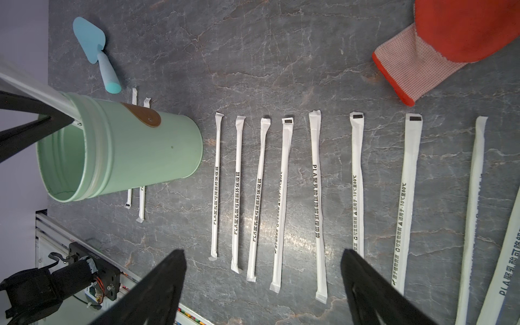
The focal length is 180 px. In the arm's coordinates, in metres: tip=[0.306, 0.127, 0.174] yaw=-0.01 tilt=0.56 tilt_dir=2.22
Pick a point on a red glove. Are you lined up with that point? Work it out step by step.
Red glove: at (459, 31)
Going straight down, the gripper lands at: (305, 195)
Gap right in the image ≈ 0.144 m
Gap up in the image ≈ 0.161 m
Image right, in the arm's axes = (cos(yaw), sin(yaw)) = (cos(-0.01), sin(-0.01)) = (1.000, -0.010)
Image up, in the arm's axes = (-sin(yaw), cos(yaw)) = (0.010, 1.000)
Move = gap right × image right + gap up × image up = 0.144 × (1.000, -0.010) + 0.161 × (0.010, 1.000) = (0.146, 0.160) m
Target = tip + move = (0.306, 0.127) + (0.146, 0.160) = (0.452, 0.287) m
Length of the move = √(0.146² + 0.160²) = 0.217 m
Lined up (within 0.02 m)? 0.217 ≥ 0.02, so no
